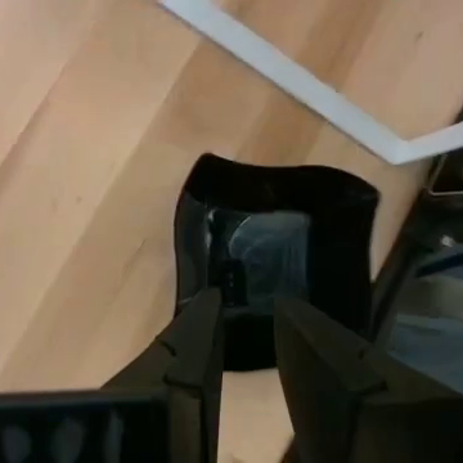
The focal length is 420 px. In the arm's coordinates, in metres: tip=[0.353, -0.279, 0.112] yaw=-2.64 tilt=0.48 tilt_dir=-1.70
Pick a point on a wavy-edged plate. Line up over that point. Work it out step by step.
Wavy-edged plate: at (317, 232)
Spot straight below the gripper: (181, 281)
Error right in the image ~ 0.065 m
Error up in the image ~ 0.023 m
Image right, in the arm's axes = (cos(yaw), sin(yaw)) = (cos(-2.64), sin(-2.64)) = (-0.877, -0.481)
Image up, in the arm's axes = (-sin(yaw), cos(yaw)) = (0.481, -0.877)
Move = error right * image right + error up * image up = 0.065 * (-0.877, -0.481) + 0.023 * (0.481, -0.877) = (-0.046, -0.051) m
Goal = tip + move = (0.353, -0.279) + (-0.046, -0.051) = (0.307, -0.330) m
Distance to move = sqrt((-0.046)**2 + (-0.051)**2) = 0.069 m
Lined up before moving (within 0.02 m)? 0.069 >= 0.02, so no
